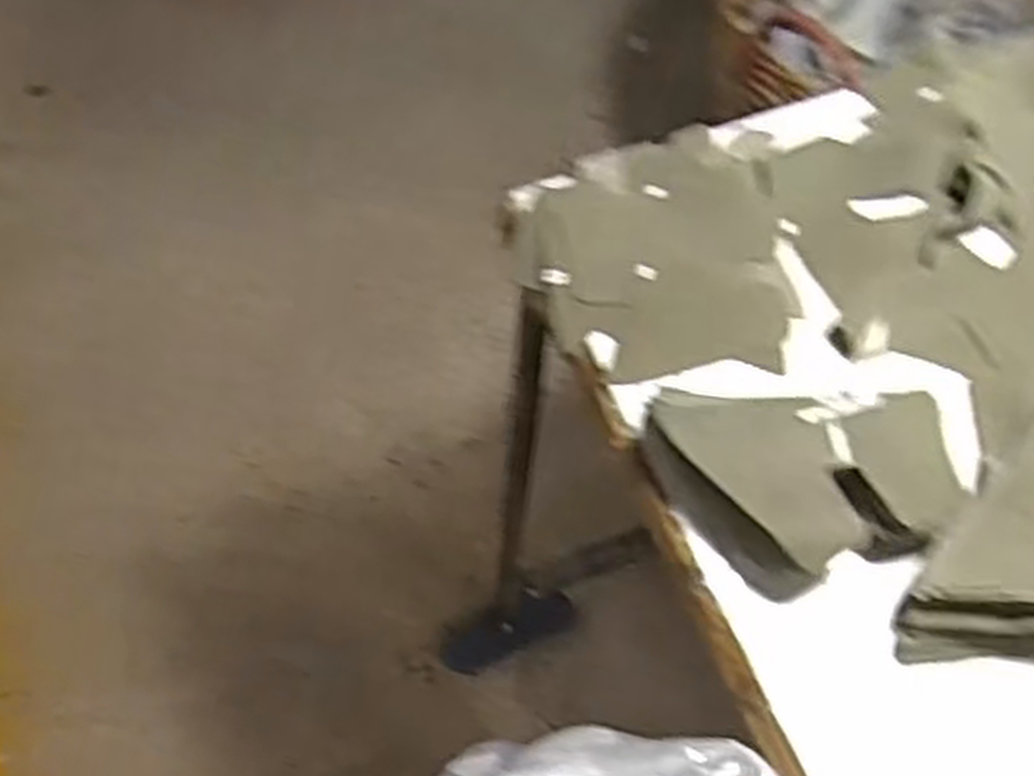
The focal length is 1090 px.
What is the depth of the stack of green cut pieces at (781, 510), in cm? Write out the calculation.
Edge pixels: (660, 489), (961, 491)
Real size ≈ 17.0 cm
Apparent size = √((961 - 660)² + (491 - 489)²) = 301 px
Depth = focal length × real size / apparent size = 1090 × 17.0 / 301 = 61.6 cm
